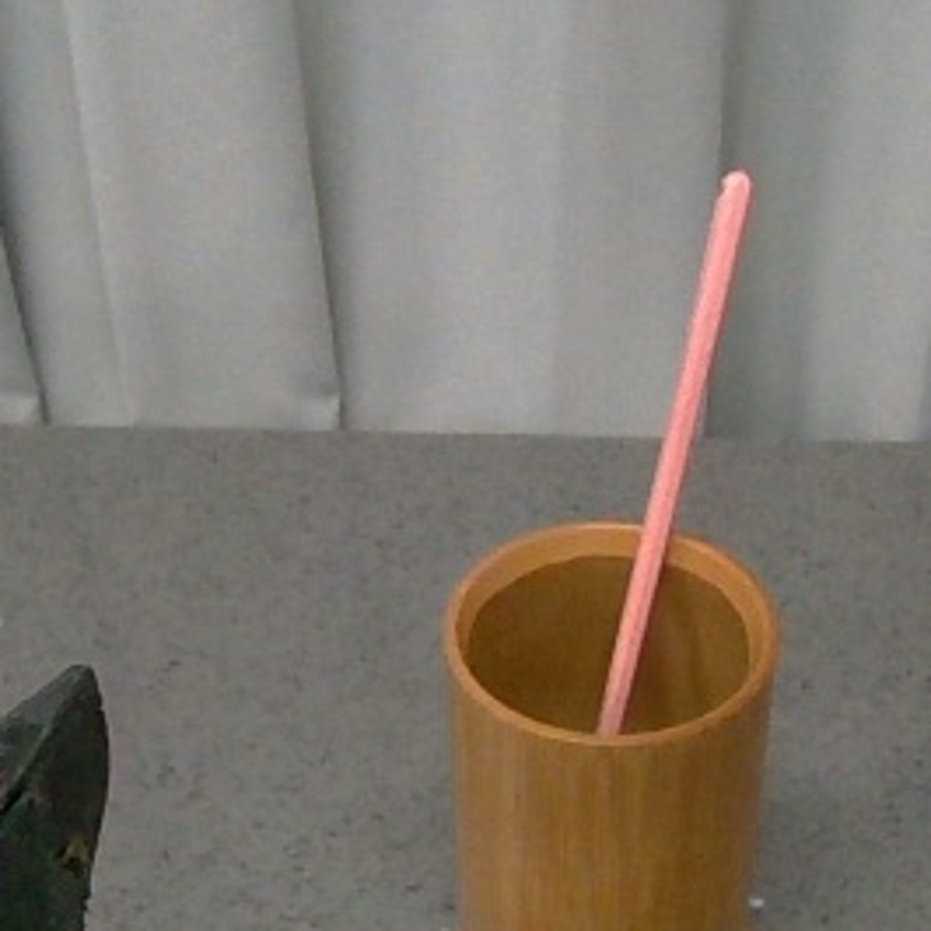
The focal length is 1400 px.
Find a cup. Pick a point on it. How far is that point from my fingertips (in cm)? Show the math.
Where the fingertips would meet: at (645, 704), depth ≈ 10.0 cm
Cup: at (600, 845), depth ≈ 32.4 cm
Forward = object depth - fingertip depth = 32.4 - 10.0 = 22.4 cm
Right of the fingertips ≈ 0.7 cm
Down from the fingertips ≈ 8.3 cm
Straight-line distance = √(forward² + right² + down²) = √(22.4² + 0.7² + 8.3²) = 23.9 cm
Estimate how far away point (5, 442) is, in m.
0.641
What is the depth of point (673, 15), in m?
0.553
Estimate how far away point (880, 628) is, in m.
0.533
